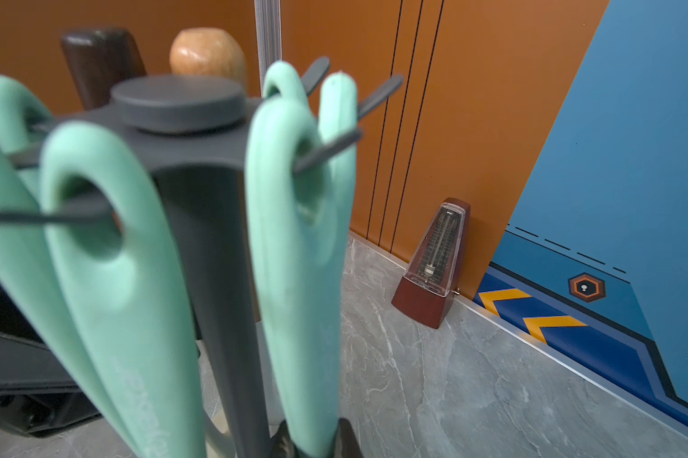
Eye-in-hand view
| the metronome measured length | 20.2 cm. |
